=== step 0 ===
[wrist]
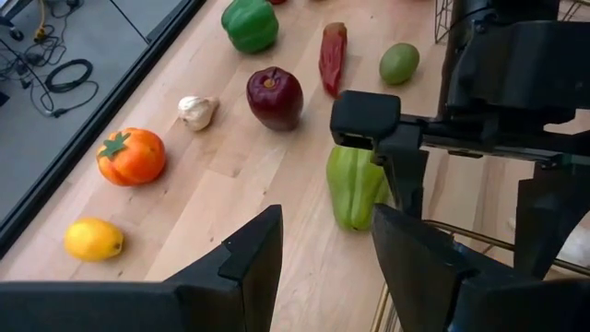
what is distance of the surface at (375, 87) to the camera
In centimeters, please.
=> About 43.1 cm.
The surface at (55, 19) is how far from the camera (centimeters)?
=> Its depth is about 228.2 cm.
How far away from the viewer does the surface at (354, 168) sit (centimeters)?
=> That's 31.7 cm.
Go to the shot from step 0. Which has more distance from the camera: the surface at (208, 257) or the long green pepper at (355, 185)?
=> The long green pepper at (355, 185), I'd say.
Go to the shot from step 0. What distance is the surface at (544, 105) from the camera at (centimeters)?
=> The surface at (544, 105) sits about 12.4 cm away.
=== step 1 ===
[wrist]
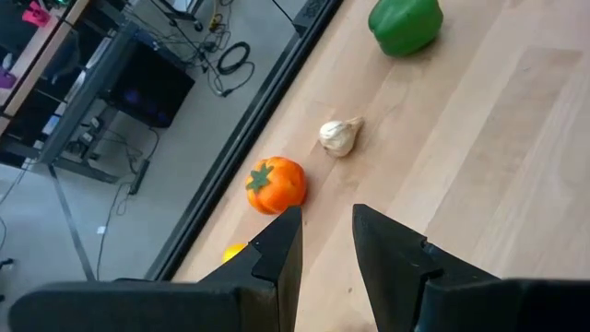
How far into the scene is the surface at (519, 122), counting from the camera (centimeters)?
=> Roughly 30.6 cm.
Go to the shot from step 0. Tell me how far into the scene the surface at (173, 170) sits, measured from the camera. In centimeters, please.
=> I'd say 41.8 cm.
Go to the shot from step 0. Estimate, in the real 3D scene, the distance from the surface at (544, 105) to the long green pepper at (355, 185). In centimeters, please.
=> Around 19.9 cm, point to point.
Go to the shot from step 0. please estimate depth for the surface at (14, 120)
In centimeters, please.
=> 181.4 cm or so.
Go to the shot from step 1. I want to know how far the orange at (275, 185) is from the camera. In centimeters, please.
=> Estimated at 37.2 cm.
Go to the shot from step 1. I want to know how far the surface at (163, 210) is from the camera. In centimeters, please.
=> 202.9 cm or so.
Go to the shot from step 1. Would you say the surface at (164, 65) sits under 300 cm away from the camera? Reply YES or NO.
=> YES
